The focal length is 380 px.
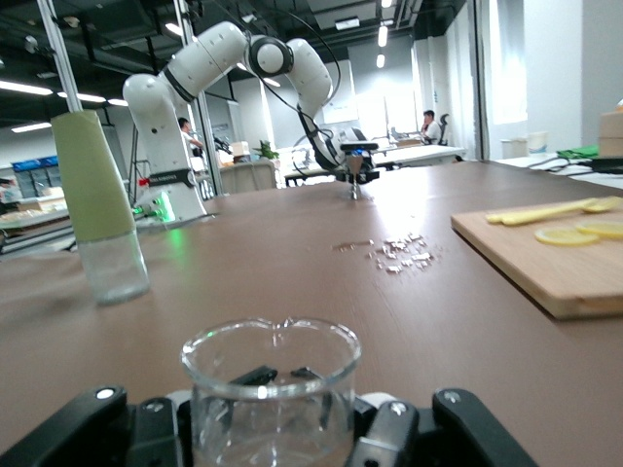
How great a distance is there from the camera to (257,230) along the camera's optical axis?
0.815 m

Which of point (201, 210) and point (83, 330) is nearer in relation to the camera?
point (83, 330)

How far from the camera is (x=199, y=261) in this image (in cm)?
62.3

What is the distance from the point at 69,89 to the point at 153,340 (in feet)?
3.526

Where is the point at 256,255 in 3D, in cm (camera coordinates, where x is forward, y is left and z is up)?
(61.1, 9.3, -3.3)

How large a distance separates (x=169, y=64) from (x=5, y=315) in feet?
2.421

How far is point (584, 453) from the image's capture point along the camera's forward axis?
0.172 meters

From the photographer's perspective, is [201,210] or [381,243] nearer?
[381,243]

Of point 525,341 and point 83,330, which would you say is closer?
point 525,341

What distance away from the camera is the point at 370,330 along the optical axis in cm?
31.4

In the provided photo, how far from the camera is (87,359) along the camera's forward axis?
337 mm

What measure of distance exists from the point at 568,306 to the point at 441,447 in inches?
9.55

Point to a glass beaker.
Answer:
(270,395)

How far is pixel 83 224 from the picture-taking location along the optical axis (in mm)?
455

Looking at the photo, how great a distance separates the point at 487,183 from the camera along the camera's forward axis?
38.32 inches

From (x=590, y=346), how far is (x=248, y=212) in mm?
924

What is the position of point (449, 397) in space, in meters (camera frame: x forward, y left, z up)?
(0.107, -0.039, -0.046)

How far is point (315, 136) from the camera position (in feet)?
3.356
